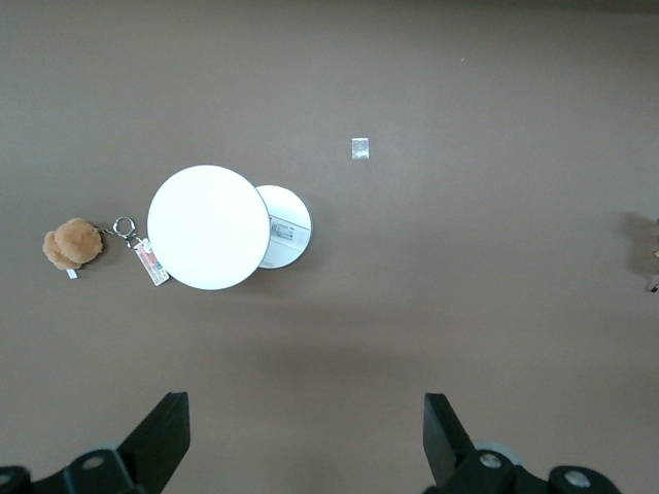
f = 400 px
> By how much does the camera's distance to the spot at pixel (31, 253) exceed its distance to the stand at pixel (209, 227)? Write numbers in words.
Twenty-three centimetres
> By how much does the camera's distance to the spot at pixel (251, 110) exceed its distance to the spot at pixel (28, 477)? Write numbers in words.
Forty-eight centimetres
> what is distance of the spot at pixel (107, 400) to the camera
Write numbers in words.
Sixty-two centimetres
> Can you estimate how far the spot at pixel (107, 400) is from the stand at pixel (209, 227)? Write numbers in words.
Forty-three centimetres
